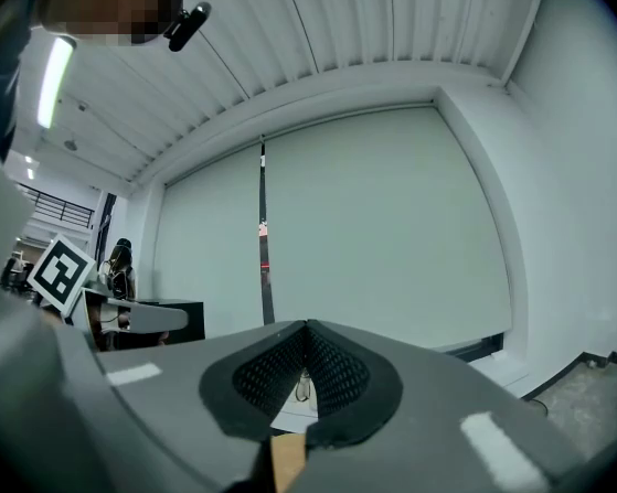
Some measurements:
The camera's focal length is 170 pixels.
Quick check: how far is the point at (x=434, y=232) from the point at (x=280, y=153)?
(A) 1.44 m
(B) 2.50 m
(A) 1.44 m

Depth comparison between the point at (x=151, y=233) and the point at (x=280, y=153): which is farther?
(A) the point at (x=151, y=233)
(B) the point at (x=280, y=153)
(A) the point at (x=151, y=233)

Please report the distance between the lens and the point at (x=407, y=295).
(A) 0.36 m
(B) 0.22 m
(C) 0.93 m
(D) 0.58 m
(C) 0.93 m

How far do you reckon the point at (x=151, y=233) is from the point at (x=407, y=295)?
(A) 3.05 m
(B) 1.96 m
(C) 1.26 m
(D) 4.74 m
(A) 3.05 m

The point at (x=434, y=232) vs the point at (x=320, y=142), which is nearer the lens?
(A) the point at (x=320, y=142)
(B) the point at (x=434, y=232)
(B) the point at (x=434, y=232)

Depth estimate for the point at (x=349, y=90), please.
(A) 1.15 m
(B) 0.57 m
(A) 1.15 m

